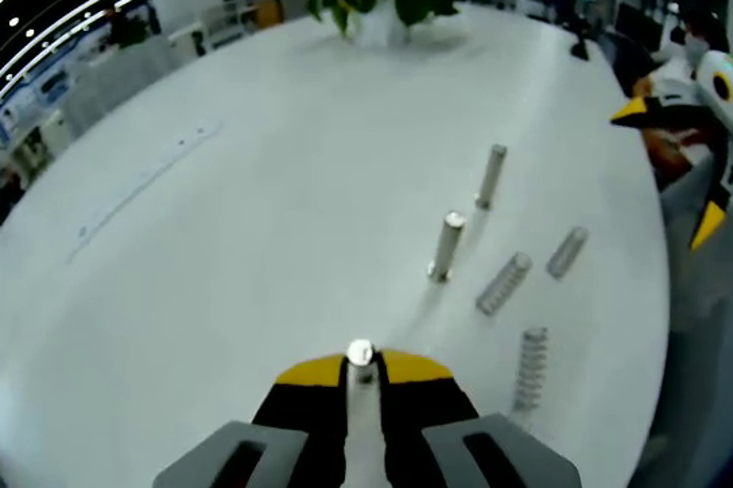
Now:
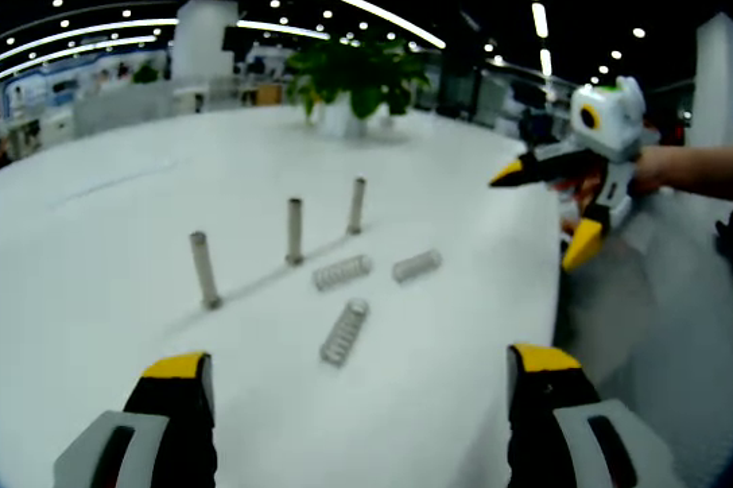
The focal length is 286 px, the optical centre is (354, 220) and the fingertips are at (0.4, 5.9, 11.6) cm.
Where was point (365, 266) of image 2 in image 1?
[522, 266]
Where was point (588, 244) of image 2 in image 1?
[713, 230]
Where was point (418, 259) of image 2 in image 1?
[569, 244]
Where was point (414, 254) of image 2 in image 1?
[562, 236]
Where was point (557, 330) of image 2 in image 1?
[671, 297]
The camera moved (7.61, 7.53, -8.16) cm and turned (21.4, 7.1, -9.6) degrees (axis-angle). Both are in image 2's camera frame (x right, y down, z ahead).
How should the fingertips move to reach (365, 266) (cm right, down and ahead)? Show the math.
In image 1: (522, 266)
Lens distortion: large, but it mostly cancels out here
Corrected for the turn = (522, 266) rotated by (-21.4, -7.1, 9.6) degrees = (479, 410)
Disparity in y = 410 - 266 = 144 px
Pixels from centre = 410 - 220 = 190 px
Depth = (focal length × move down - pixels from centre × move ahead) / disparity = (286 × 7.53 - 190 × (-8.16)) / 144 = (2153.58 - (-1550.4)) / 144 = 3703.98 / 144 = 25.7 cm
Right of the camera = (x - centre x) × depth / focal length = (365 - 354) × 25.7 / 286 = 1.0 cm
Down from the camera = (y - centre y) × depth / focal length = (266 - 220) × 25.7 / 286 = 4.1 cm
Offset = (right, down, depth) - fingertips = (1.0, 4.1, 25.7) - (0.4, 5.9, 11.6) = (0.6, -1.8, 14.1) cm
If I closed now, would that point be between the fingertips? no
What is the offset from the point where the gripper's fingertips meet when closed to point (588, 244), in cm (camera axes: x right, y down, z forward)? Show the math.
In image 1: (713, 230)
Lens distortion: too large to triangulate
Depth by eye ≈ 17.1 cm
Right of the camera ≈ 18.6 cm
Down from the camera ≈ 1.9 cm
Offset = (right, down, depth) - fingertips = (18.6, 1.9, 17.1) - (0.4, 5.9, 11.6) = (18.2, -4.0, 5.5) cm
If I closed now, would that point be between the fingertips? no
